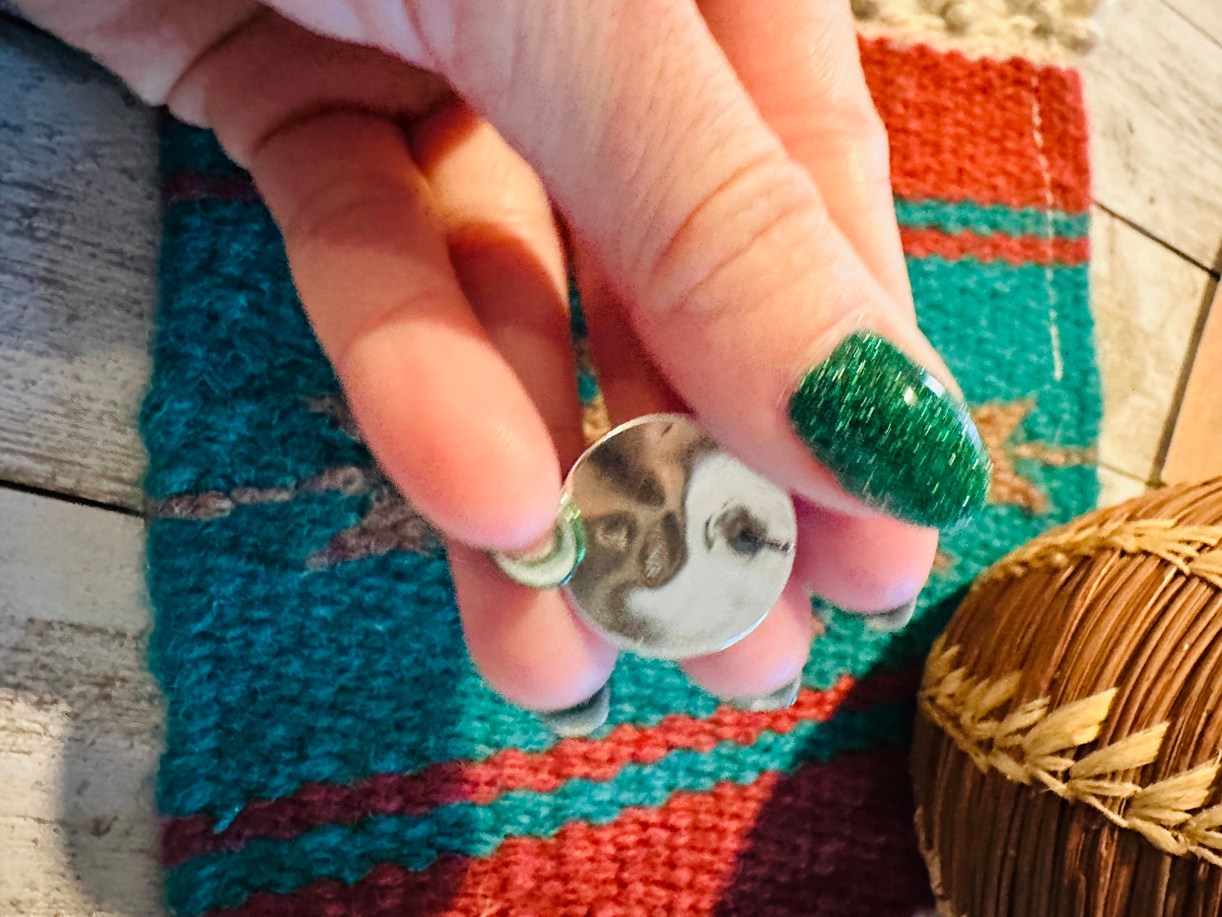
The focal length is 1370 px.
Could you tell me the width of the round silver pendant? Report lengths in cm.
2.2 centimetres
Estimate the distance from the camera to the round silver pendant.
A: 12.4 centimetres
B: 6.8 centimetres
A: 12.4 centimetres
